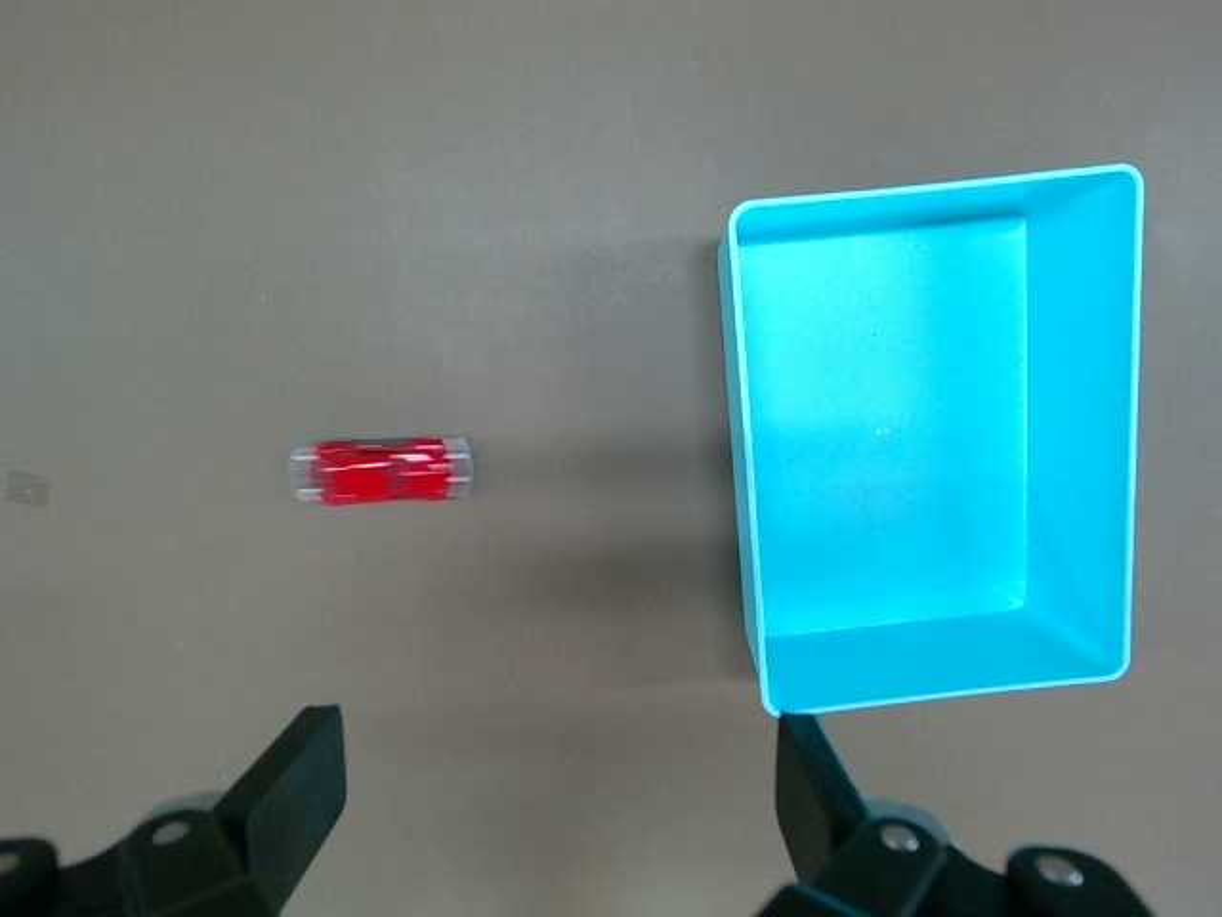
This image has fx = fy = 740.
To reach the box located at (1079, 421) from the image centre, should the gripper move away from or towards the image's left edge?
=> away from
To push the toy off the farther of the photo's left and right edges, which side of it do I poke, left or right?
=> left
